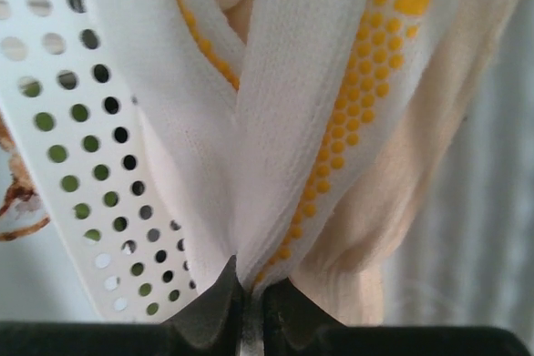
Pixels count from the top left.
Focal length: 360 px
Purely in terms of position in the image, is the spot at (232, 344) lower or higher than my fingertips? lower
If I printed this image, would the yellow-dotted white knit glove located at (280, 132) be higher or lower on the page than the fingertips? higher
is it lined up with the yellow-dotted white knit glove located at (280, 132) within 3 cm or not no
